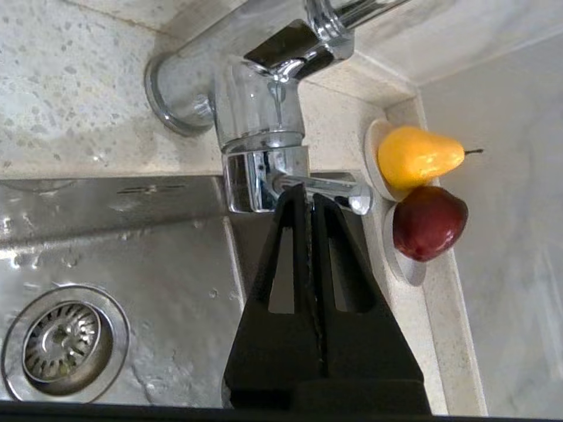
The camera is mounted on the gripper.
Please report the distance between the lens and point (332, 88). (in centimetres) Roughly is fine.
Depth: 42 cm.
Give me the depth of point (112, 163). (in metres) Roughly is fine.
That's 0.21 m.
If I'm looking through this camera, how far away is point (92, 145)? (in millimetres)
Maybe 199 mm.
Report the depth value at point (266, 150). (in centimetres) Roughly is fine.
Roughly 20 cm.
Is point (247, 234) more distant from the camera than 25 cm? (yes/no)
yes
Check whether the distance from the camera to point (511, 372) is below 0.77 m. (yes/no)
yes
